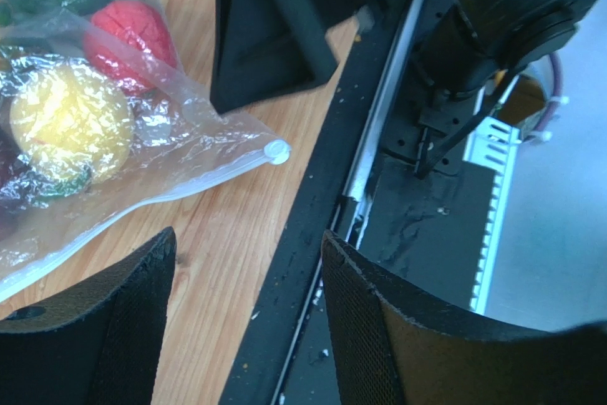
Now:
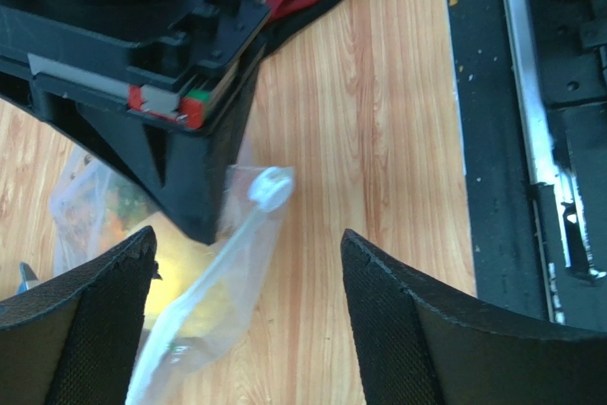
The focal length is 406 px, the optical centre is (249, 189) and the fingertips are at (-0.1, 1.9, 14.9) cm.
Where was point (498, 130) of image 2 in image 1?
[341, 148]
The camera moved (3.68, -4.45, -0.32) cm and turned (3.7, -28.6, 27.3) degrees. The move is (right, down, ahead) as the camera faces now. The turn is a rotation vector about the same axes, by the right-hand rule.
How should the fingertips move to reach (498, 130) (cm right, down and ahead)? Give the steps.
In image 1: (341, 148)
Lens distortion: small
Corrected for the turn = (341, 148) rotated by (-3.7, 28.6, -27.3) degrees = (559, 63)
Shift in y = 63 - 130 = -67 px
Pixels from centre = 63 - 189 = -126 px
Depth = (focal length * move down - pixels from centre * move ahead) / shift = (406 * (-4.45) - (-126) * (-0.32)) / (-67) = (-1806.7 - 40.32) / (-67) = -1847.02 / (-67) = 27.6 cm
Right of the camera ≈ 17.1 cm
Down from the camera ≈ -4.0 cm
From the fingertips = (right, down, depth) - fingertips = (17.1, -4.0, 27.6) - (-0.1, 1.9, 14.9) = (17.2, -5.9, 12.7) cm
Would the fingertips close on that exact spot? no
